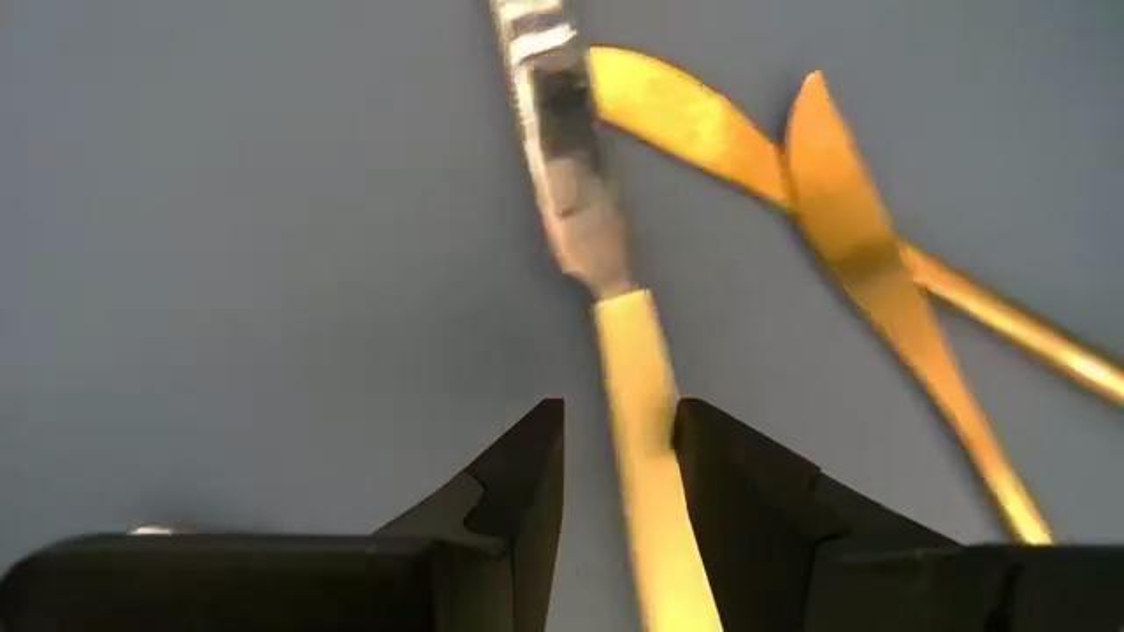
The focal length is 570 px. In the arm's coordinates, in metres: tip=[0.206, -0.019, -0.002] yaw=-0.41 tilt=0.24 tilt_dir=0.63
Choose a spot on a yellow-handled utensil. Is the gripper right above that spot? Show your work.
Yellow-handled utensil: pixel (636, 459)
Where the gripper would land: (612, 410)
Gap right in the picture ~ 0.006 m
Gap up in the picture ~ -0.011 m
Picture right, in the arm's axes = (cos(yaw), sin(yaw)) = (cos(-0.41), sin(-0.41)) = (0.917, -0.399)
Picture up, in the arm's axes = (-sin(yaw), cos(yaw)) = (0.399, 0.917)
Move = gap right * picture right + gap up * picture up = 0.006 * (0.917, -0.399) + (-0.011) * (0.399, 0.917) = (0.001, -0.012) m
Goal = tip + move = (0.206, -0.019) + (0.001, -0.012) = (0.207, -0.031) m
Length of the move = sqrt(0.001**2 + (-0.012)**2) = 0.012 m
Lined up (within 0.02 m)? 0.012 < 0.02, so yes
